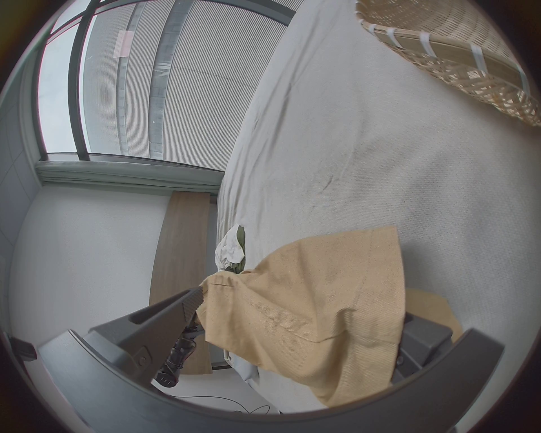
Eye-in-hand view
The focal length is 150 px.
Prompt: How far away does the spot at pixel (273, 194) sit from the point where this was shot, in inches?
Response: I'd estimate 13.8 in.

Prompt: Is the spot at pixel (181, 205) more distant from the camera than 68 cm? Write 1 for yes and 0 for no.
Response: 1

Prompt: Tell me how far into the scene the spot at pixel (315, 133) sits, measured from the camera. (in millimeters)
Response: It's roughly 228 mm from the lens.

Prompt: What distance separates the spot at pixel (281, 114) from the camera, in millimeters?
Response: Approximately 353 mm.

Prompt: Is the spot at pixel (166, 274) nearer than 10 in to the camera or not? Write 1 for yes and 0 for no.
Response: 0

